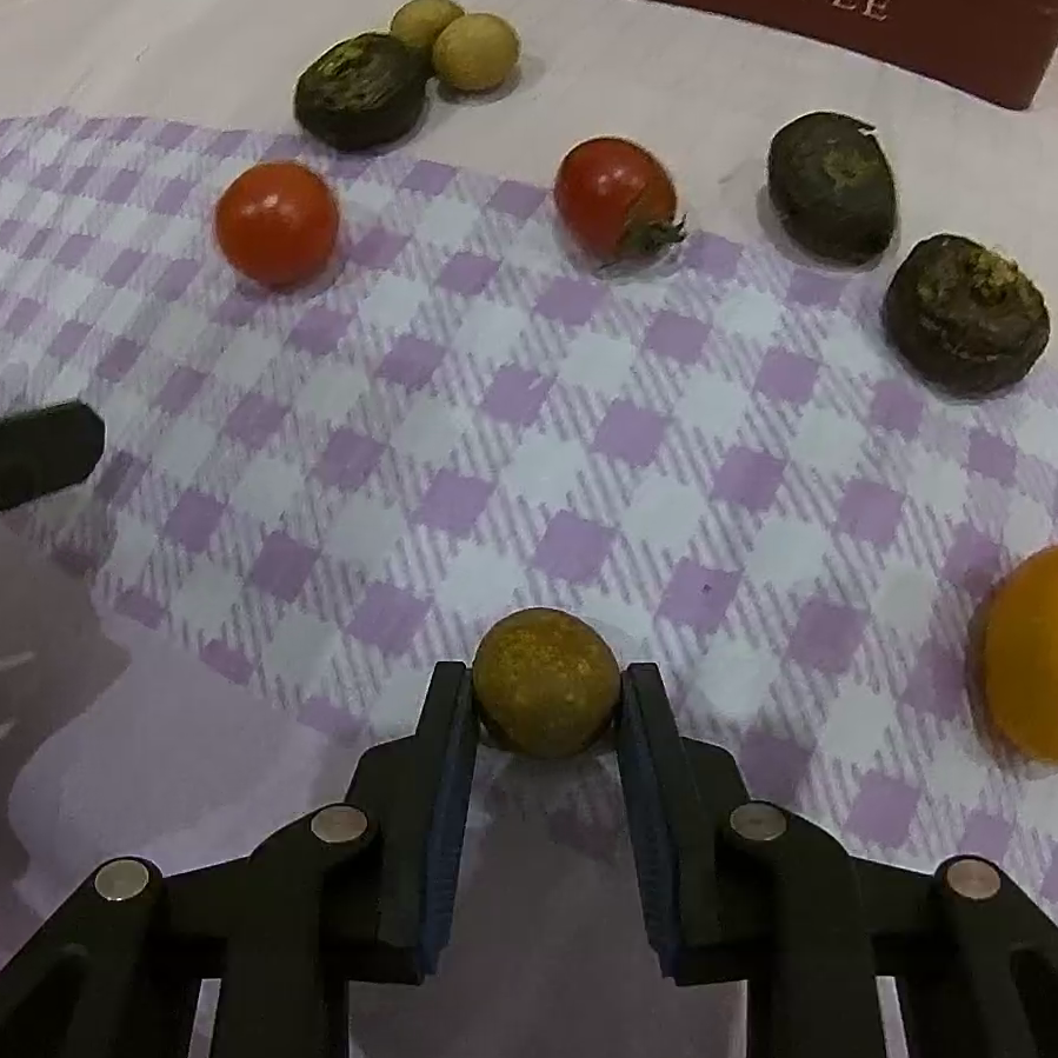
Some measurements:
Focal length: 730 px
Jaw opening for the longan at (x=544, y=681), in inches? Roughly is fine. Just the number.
1
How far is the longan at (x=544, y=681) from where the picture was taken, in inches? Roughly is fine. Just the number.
4
